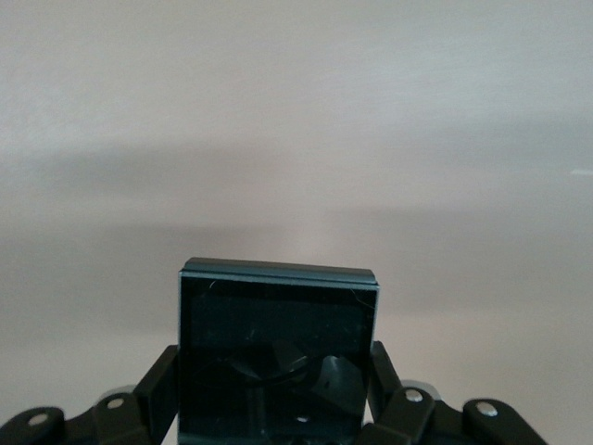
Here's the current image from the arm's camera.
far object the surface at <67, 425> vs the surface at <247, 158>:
The surface at <247, 158>
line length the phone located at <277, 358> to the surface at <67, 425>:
6.7 centimetres
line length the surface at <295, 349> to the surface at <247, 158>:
15.3 centimetres
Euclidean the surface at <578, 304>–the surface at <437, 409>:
26.7 centimetres
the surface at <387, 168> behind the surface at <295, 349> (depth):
12.5 centimetres
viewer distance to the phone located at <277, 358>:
13.3 centimetres
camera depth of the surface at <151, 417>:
11.5 centimetres
